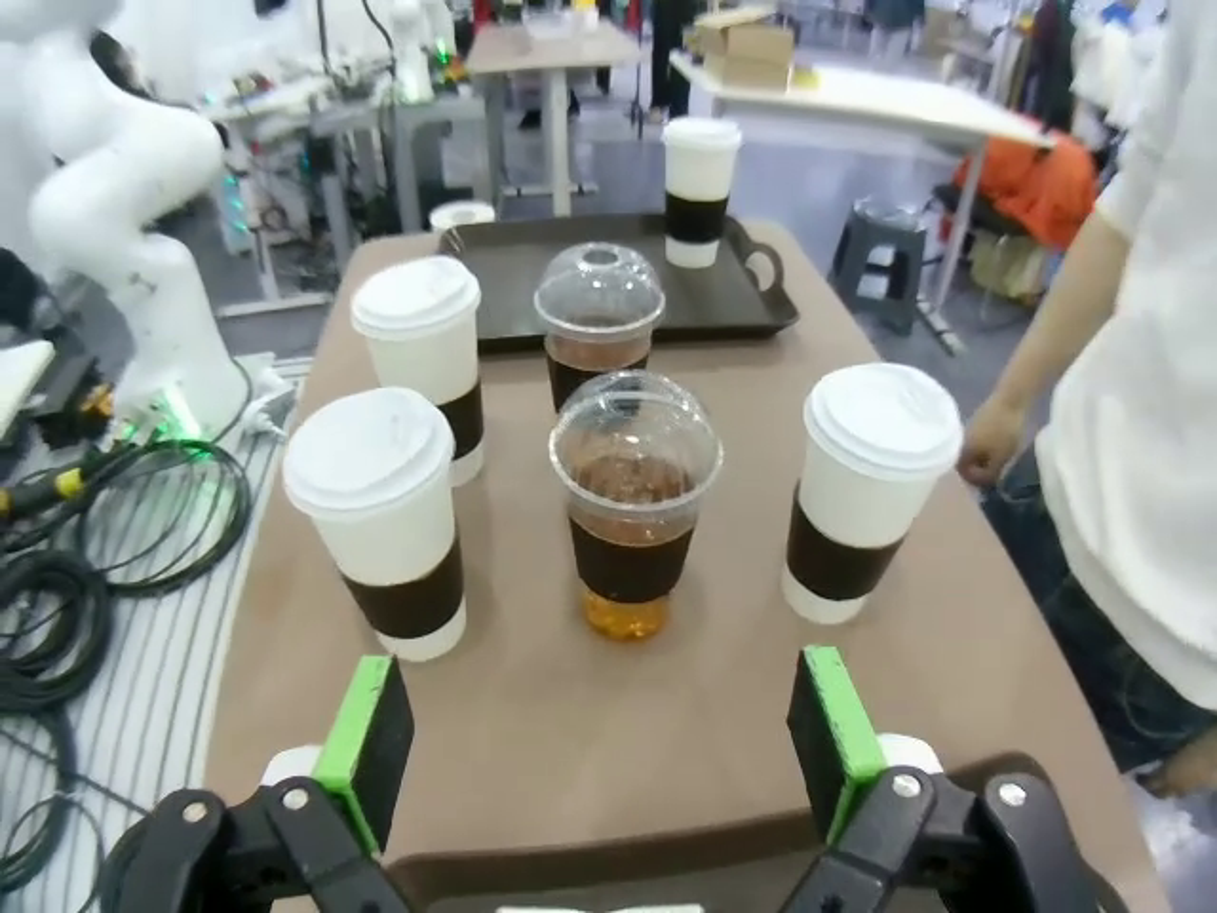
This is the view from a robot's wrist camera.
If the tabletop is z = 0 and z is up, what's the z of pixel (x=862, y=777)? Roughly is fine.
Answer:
28 cm
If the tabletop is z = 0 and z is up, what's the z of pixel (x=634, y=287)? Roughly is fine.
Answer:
16 cm
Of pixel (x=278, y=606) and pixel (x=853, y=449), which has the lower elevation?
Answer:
pixel (x=278, y=606)
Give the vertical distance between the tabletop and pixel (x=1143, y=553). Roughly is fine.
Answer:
6 cm
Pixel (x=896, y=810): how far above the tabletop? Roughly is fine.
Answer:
29 cm
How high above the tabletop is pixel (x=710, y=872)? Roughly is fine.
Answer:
0 cm
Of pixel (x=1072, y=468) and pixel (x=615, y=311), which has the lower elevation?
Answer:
pixel (x=1072, y=468)
